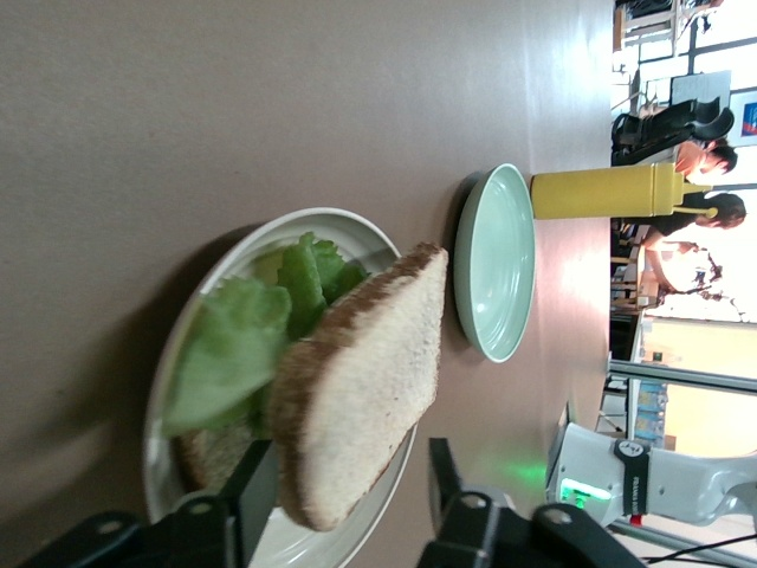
Input: what sideways move puts the gripper in line with the crinkled green lettuce leaf near 237,343?
(A) right: 1.8 in
(B) left: 1.8 in
Output: B
Input: From the tips of the fingers, how far is it to the beige plate near 355,226?
(A) 2.7 in
(B) 5.4 in
(C) 3.8 in
(D) 1.9 in
Output: B
Input: tcp to the crinkled green lettuce leaf near 237,343 along the approach axis, how far
Report lengths in inches.
Output: 0.7 in
Input: How much should the hand move up or down, in its own frame, to line up with the crinkled green lettuce leaf near 237,343?
(A) up: 1.6 in
(B) down: 1.6 in
Output: A
